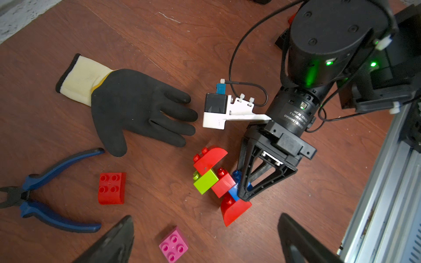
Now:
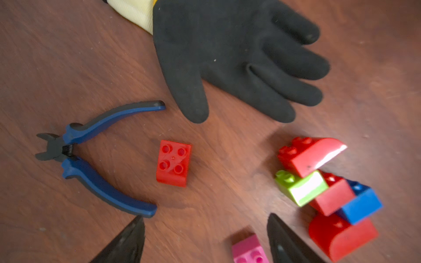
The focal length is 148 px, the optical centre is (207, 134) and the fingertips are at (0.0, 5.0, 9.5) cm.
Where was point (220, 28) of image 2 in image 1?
[133, 102]
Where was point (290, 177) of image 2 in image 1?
[196, 175]
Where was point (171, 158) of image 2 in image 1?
[108, 183]
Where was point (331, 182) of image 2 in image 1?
[222, 175]
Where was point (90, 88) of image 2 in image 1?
[46, 147]
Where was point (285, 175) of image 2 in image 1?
[194, 175]
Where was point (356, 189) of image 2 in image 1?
[237, 178]
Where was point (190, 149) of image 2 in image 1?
[123, 175]
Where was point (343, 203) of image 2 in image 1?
[229, 188]
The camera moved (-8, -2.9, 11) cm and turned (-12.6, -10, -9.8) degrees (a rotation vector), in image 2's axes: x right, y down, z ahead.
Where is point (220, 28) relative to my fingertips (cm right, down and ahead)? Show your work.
In image 1: (133, 102)
Lens distortion: small
With the camera's turn undone = (133, 102) rotated by (12.6, 10, 9.8) degrees = (168, 59)
Parallax in x = 168 - 220 = -52 px
Pixels from centre = 168 - 207 = -39 px
Depth = (focal length * move right - pixels from centre * move ahead) / parallax = (148 * (-8) - (-39) * 11) / (-52) = (-1184 - (-429)) / (-52) = -755 / (-52) = 14.5 cm
Right of the camera ≈ 1.3 cm
Down from the camera ≈ -9.8 cm
From the fingertips = (right, down, depth) - fingertips = (1.3, -9.8, 14.5) - (0.0, 5.0, 9.5) = (1.3, -14.8, 5.0) cm
Between the fingers? no
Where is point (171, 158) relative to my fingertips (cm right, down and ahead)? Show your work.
In image 1: (108, 183)
Lens distortion: small
With the camera's turn undone = (108, 183) rotated by (12.6, 10, 9.8) degrees = (141, 133)
Parallax in x = 141 - 171 = -30 px
Pixels from centre = 141 - 207 = -66 px
Depth = (focal length * move right - pixels from centre * move ahead) / parallax = (148 * (-8) - (-66) * 11) / (-30) = (-1184 - (-726)) / (-30) = -458 / (-30) = 15.3 cm
Right of the camera ≈ -3.6 cm
Down from the camera ≈ 2.3 cm
From the fingertips = (right, down, depth) - fingertips = (-3.6, 2.3, 15.3) - (0.0, 5.0, 9.5) = (-3.6, -2.7, 5.8) cm
Between the fingers? no
